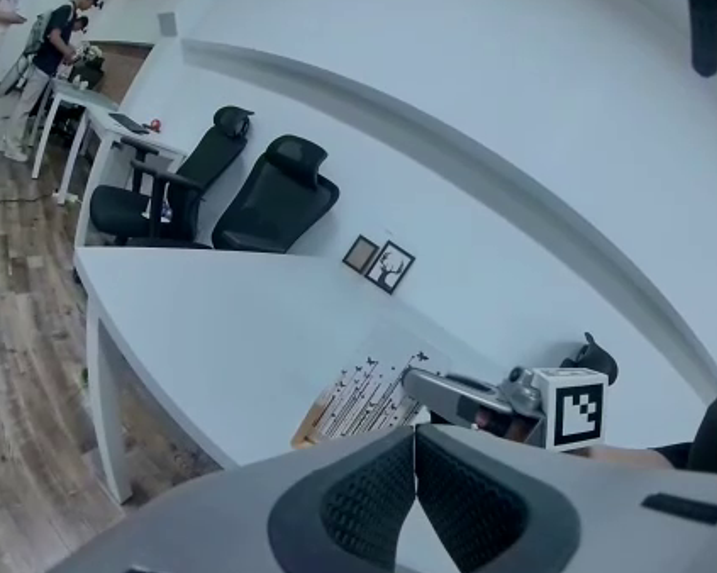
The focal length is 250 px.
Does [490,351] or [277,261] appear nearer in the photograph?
[277,261]

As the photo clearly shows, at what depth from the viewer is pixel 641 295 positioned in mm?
733

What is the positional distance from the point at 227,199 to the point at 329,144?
0.681 m

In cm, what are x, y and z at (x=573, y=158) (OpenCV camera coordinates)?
(80.2, -53.0, 72.7)

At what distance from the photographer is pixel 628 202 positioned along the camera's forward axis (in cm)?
65.2

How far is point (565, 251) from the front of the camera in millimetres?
882

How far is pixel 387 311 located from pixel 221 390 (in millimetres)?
687

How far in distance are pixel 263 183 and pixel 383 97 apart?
695 mm

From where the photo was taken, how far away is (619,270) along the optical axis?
770 millimetres

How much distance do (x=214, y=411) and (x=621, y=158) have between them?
1419 millimetres

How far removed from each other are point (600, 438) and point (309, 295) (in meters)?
0.620

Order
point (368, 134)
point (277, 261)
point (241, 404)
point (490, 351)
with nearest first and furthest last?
point (241, 404) → point (277, 261) → point (490, 351) → point (368, 134)

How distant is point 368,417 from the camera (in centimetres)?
23.4

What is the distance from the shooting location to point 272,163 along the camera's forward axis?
48.26 inches

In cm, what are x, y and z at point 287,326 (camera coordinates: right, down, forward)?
(-13.1, 7.1, 47.1)

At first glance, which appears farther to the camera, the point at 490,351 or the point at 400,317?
the point at 490,351

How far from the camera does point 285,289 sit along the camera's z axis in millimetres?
607

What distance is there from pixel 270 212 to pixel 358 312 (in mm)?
755

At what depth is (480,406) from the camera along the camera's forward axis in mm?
182

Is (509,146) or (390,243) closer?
(509,146)

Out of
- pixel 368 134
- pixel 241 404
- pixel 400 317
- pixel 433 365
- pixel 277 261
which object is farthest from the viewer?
pixel 368 134

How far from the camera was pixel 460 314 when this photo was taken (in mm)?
1059

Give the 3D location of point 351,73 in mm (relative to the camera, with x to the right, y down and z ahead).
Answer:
(-74, -977, 1023)
